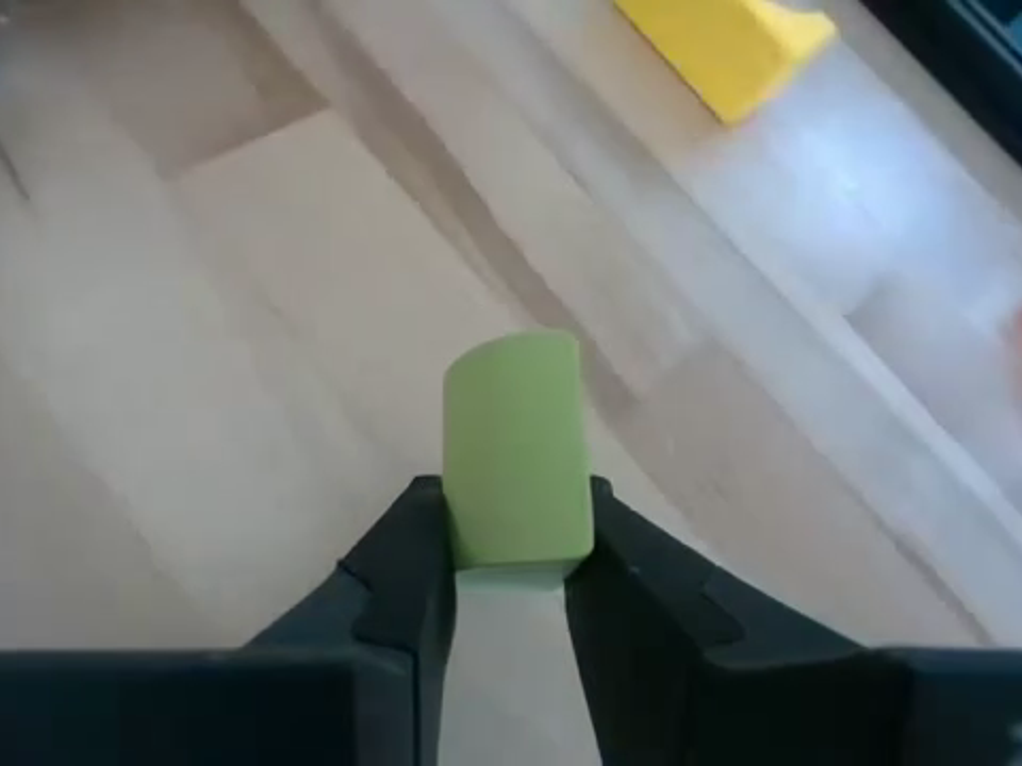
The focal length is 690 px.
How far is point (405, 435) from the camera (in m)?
0.14
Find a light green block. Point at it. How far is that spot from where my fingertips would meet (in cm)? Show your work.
Where the fingertips would meet: at (495, 510), depth ≈ 11.0 cm
Light green block: at (518, 464), depth ≈ 9.1 cm
Forward = object depth - fingertip depth = 9.1 - 11.0 = -1.9 cm
Right of the fingertips ≈ 0.1 cm
Down from the fingertips ≈ -0.9 cm
Straight-line distance = √(forward² + right² + down²) = √((-1.9)² + 0.1² + (-0.9)²) = 2.1 cm
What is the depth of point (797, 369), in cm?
19.2
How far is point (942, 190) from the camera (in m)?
0.25
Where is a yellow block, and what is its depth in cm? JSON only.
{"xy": [735, 43], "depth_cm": 20.8}
